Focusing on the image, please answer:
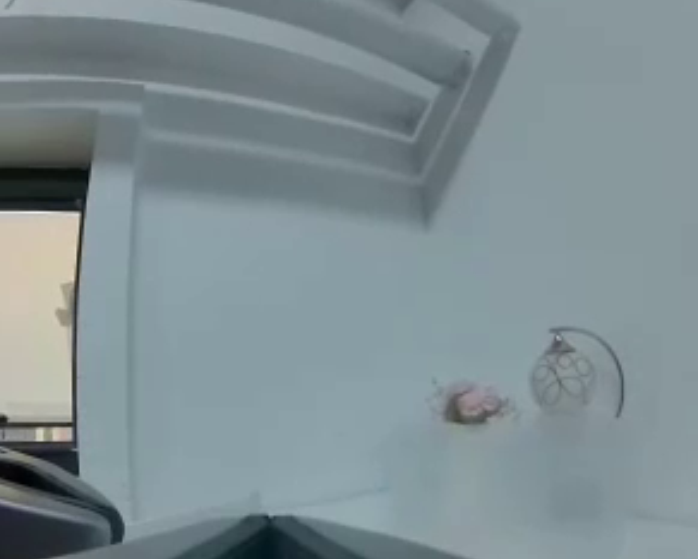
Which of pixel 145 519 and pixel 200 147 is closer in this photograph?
pixel 145 519

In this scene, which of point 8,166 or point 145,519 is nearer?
point 145,519

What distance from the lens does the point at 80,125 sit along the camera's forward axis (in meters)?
0.790

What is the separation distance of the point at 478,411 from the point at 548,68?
2.958 feet

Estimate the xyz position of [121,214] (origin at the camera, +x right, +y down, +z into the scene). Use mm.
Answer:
(-515, -168, 736)

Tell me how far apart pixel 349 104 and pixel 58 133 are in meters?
0.929

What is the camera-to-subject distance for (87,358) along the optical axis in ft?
2.014

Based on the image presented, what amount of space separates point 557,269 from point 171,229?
3.117ft

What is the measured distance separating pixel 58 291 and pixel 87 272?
33.3 cm

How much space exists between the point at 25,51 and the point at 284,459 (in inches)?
53.27

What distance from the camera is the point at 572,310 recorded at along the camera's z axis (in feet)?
2.722

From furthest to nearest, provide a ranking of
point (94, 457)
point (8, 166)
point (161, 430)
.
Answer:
point (8, 166) → point (161, 430) → point (94, 457)

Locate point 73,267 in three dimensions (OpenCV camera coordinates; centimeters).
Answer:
(-80.5, -6.5, 88.5)

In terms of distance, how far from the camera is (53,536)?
0.086 m

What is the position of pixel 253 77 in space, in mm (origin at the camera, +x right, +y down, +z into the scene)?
(-275, -646, 1076)

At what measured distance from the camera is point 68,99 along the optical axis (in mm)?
734

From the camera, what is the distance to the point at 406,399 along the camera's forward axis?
1064 millimetres

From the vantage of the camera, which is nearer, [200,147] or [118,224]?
[118,224]

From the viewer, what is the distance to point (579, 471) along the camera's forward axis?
635 millimetres

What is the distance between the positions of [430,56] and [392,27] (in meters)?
0.161

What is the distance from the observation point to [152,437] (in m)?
0.671

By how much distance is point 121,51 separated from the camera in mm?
843

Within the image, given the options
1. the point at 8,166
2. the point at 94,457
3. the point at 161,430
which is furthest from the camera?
the point at 8,166
